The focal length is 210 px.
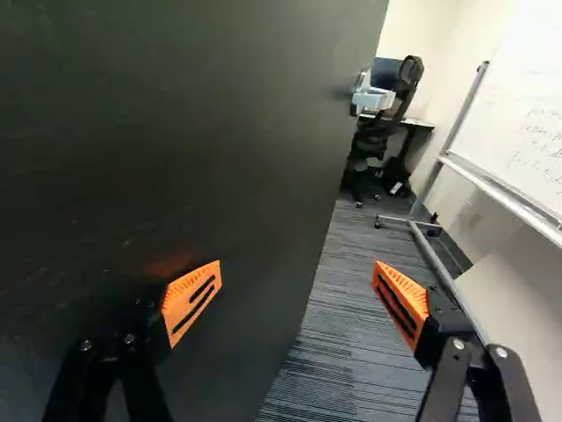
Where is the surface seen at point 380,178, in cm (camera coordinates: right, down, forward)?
(124.1, -57.2, 282.3)

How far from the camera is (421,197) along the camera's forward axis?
1.679 m

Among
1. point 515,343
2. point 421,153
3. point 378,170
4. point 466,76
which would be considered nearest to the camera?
point 515,343

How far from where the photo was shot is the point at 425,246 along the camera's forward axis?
1525mm

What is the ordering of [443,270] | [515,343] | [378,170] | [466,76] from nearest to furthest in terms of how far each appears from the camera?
[515,343] < [443,270] < [466,76] < [378,170]

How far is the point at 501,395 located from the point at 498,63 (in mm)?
1759

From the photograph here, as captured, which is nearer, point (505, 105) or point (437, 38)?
point (505, 105)

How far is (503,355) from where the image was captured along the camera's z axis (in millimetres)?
94

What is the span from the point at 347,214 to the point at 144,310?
1966 mm

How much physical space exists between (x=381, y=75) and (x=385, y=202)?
1301mm

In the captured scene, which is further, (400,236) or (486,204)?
(400,236)

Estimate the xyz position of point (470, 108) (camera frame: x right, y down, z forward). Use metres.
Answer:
(1.142, -0.703, 1.285)

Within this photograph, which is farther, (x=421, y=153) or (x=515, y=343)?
(x=421, y=153)

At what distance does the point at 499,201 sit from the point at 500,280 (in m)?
0.434

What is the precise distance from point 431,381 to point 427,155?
2676 mm

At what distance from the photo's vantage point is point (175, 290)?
13.6 cm

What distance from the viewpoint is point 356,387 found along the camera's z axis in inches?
33.07

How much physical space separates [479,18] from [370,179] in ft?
5.662

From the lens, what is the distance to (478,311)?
1.119 m

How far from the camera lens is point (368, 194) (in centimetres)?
241.9

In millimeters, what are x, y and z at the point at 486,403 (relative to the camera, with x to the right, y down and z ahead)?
(91, 84, 90)

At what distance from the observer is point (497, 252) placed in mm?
1123

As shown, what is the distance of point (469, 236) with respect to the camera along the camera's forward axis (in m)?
1.490
